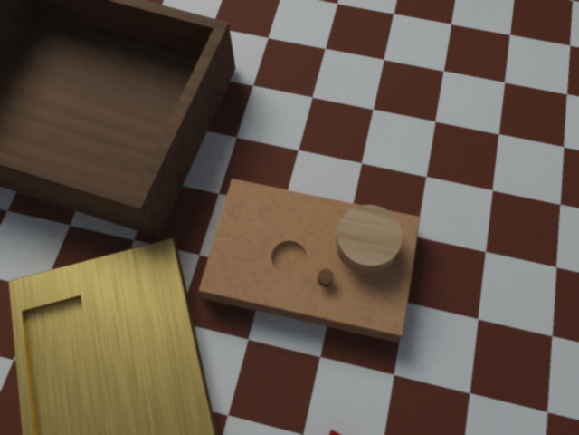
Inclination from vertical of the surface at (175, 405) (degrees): 90
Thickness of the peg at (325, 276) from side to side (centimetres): 0.9
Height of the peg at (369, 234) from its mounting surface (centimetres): 1.6
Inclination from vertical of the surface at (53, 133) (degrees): 90
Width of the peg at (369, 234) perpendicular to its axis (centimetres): 3.6
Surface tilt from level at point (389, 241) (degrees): 0
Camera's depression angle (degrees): 68
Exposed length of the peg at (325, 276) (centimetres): 0.7
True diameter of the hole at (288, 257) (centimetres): 2.0
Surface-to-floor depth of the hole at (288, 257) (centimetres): 0.4
